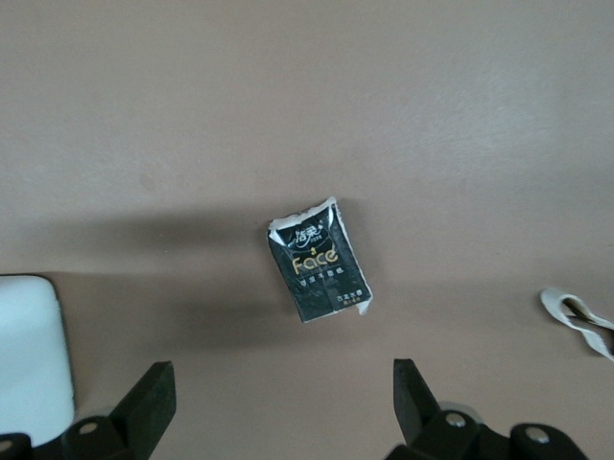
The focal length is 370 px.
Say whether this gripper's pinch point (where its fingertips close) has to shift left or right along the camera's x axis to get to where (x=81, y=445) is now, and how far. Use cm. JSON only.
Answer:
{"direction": "left", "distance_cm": 4.9}

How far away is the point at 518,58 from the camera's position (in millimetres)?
252

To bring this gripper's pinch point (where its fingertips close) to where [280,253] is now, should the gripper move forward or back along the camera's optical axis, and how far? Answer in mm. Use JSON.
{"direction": "forward", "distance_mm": 84}

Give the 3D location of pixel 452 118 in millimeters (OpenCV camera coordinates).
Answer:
(101, -80, 261)

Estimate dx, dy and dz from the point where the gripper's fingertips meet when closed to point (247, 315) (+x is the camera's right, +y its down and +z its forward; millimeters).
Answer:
(-38, 7, 129)

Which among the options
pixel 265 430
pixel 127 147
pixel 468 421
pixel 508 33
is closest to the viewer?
pixel 468 421

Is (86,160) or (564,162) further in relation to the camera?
(86,160)

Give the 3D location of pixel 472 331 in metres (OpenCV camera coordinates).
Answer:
(0.124, 0.076, 0.281)

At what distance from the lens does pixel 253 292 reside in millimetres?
290

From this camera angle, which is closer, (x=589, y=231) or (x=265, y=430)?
(x=589, y=231)

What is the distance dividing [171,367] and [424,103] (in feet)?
0.752

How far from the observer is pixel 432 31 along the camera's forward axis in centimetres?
25.4

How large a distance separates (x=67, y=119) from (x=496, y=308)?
35.7 centimetres

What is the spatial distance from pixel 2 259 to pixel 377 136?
1.038 ft

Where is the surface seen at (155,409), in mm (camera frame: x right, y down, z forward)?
(-54, 63, 130)

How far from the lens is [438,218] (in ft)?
0.890

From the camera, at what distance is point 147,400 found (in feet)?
0.405

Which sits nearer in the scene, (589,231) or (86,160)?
(589,231)

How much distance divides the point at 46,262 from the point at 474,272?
0.337m

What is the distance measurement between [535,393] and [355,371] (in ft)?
0.457

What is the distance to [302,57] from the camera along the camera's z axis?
26.3 centimetres

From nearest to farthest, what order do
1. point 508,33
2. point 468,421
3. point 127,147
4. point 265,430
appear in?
point 468,421
point 508,33
point 127,147
point 265,430

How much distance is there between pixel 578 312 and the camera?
26.6cm

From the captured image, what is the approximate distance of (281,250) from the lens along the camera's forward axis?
0.248 meters

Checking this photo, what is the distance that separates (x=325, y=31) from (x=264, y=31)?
0.143ft

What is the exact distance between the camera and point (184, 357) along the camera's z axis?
0.301m

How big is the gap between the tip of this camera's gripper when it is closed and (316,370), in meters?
0.141
